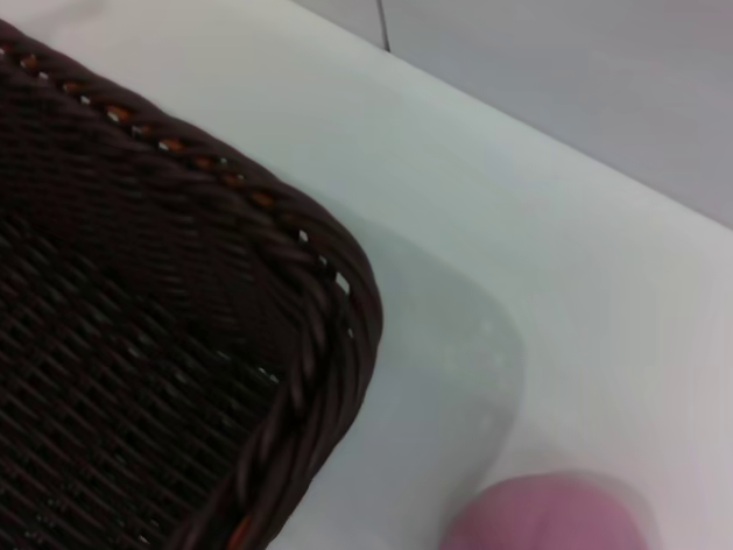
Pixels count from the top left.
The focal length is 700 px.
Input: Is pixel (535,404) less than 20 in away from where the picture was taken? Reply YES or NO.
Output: YES.
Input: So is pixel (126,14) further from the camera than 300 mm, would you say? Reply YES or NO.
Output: YES.
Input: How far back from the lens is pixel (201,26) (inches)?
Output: 15.4 in.
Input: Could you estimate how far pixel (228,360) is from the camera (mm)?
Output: 285 mm.
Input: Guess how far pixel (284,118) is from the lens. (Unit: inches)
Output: 14.0 in.
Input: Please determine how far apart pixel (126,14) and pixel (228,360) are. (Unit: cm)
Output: 23.1 cm.
